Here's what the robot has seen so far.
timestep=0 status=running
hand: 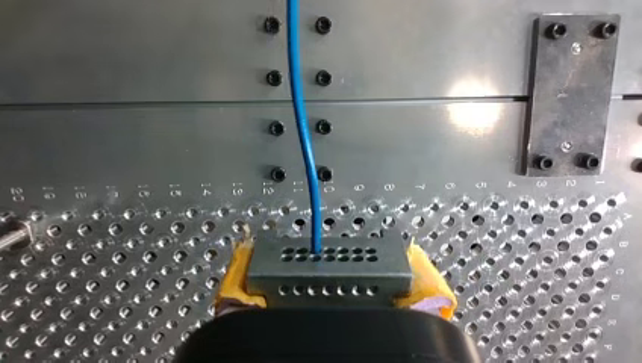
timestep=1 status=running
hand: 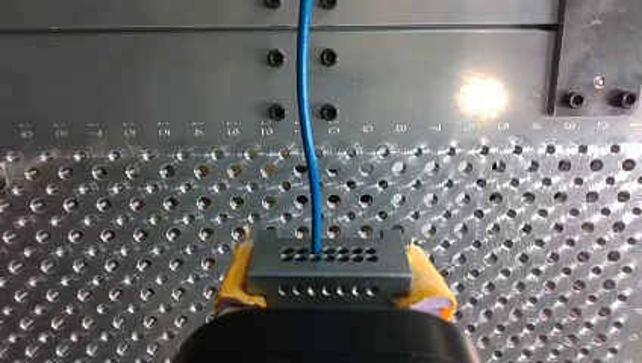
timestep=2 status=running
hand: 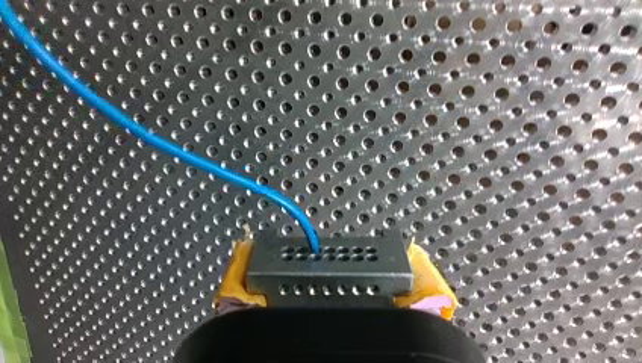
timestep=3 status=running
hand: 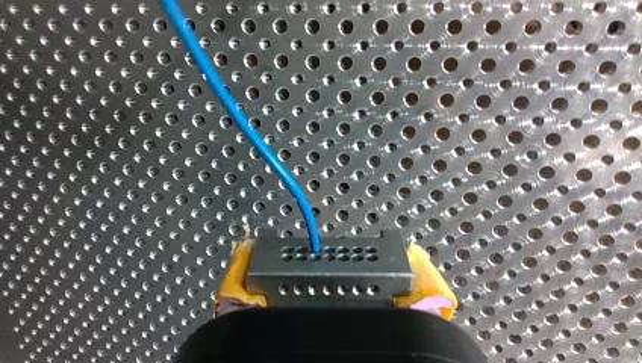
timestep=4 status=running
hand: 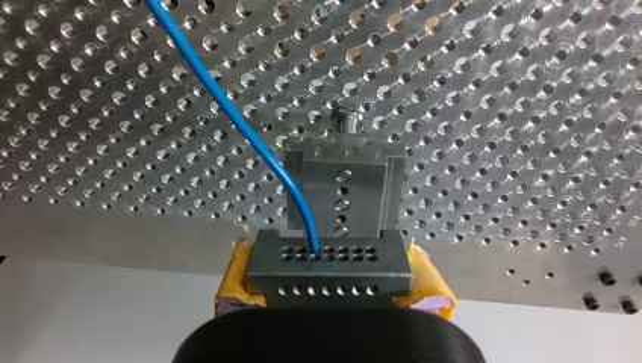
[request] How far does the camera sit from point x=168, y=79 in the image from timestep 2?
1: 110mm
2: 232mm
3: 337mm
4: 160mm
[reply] 3
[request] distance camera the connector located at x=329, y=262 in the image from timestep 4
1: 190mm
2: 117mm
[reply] 2
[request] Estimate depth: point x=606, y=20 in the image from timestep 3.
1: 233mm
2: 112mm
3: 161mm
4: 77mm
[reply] 1
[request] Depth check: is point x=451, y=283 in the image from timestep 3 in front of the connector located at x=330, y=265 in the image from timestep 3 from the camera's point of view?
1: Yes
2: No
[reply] 2
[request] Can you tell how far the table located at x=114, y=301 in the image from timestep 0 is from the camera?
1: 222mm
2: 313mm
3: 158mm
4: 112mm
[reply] 2
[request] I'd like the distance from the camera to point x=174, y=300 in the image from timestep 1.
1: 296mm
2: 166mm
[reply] 1
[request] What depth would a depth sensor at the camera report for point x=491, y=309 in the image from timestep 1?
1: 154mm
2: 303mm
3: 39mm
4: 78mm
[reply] 2
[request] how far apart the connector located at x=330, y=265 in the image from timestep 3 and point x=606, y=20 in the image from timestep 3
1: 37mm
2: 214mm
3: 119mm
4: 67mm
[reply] 2
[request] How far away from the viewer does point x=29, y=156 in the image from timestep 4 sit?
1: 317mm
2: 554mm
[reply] 1
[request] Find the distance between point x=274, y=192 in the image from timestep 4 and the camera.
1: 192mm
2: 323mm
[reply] 2
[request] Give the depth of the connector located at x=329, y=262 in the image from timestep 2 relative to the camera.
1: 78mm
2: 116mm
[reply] 2
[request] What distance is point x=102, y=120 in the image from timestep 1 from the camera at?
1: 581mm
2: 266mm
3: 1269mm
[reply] 2
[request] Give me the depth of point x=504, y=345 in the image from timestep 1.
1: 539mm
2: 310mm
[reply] 2
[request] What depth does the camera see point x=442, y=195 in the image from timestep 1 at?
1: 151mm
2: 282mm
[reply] 2
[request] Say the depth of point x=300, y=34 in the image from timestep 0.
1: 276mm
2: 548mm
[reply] 1
